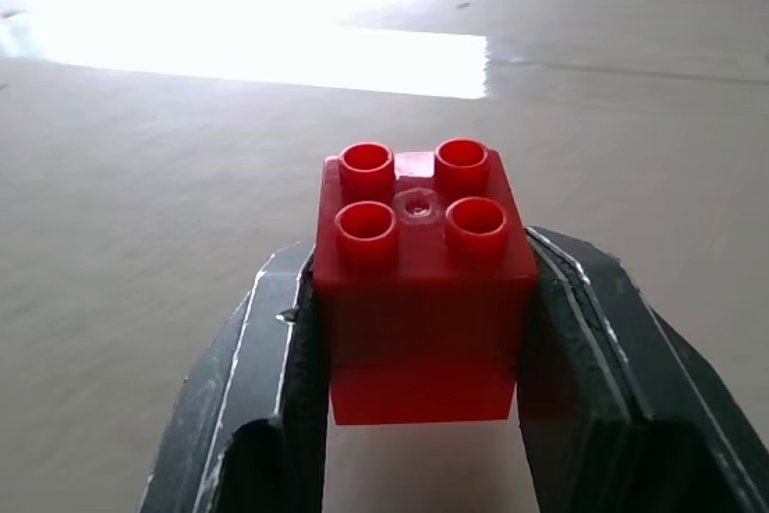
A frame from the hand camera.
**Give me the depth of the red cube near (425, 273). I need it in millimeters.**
Roughly 74 mm.

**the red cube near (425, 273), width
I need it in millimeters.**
Around 29 mm across.

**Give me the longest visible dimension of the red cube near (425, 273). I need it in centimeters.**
Somewhere around 4.4 cm.

